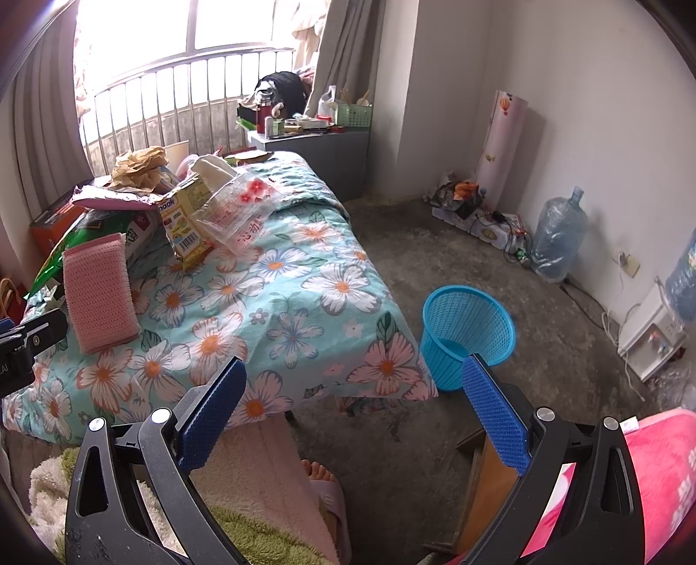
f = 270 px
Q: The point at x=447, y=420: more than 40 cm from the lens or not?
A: Yep
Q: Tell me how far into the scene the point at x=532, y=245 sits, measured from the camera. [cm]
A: Approximately 117.7 cm
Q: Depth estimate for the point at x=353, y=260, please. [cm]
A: Approximately 29.9 cm
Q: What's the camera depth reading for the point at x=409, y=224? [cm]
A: Approximately 131.7 cm
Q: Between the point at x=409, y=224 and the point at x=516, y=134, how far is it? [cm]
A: Approximately 79.8 cm
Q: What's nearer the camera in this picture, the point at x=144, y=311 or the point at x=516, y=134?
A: The point at x=144, y=311
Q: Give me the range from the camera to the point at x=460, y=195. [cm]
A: Approximately 120.8 cm
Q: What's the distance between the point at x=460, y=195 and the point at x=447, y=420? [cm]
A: Approximately 104.0 cm
